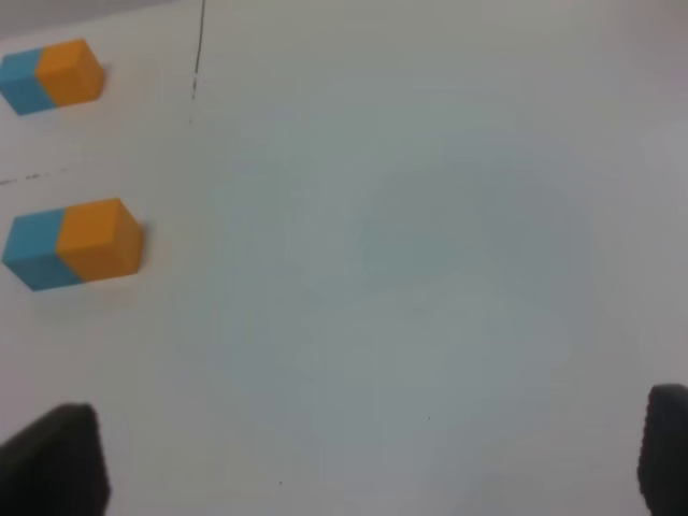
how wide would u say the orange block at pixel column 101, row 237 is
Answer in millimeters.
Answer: About 51 mm across.
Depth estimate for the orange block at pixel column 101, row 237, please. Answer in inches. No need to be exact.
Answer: Somewhere near 15 in.
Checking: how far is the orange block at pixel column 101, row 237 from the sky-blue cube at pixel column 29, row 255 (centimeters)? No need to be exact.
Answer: About 4 cm.
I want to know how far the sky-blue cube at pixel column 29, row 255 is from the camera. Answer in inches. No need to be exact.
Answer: That's 15 in.
